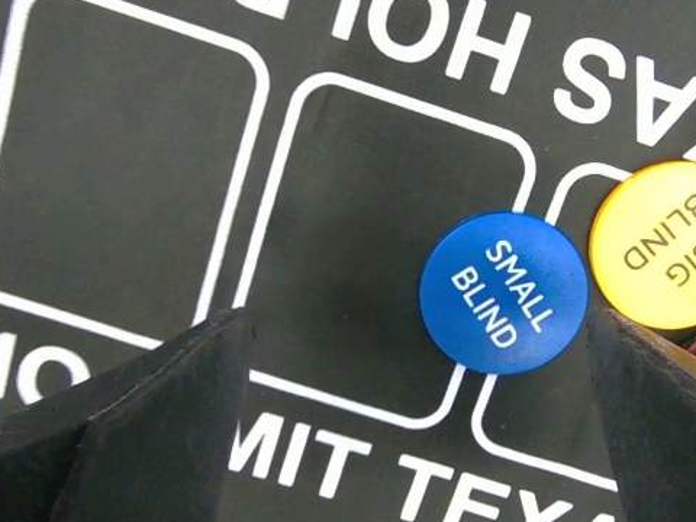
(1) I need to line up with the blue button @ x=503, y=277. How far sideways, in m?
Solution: Right 0.025 meters
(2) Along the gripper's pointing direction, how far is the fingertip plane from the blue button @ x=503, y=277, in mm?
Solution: 34 millimeters
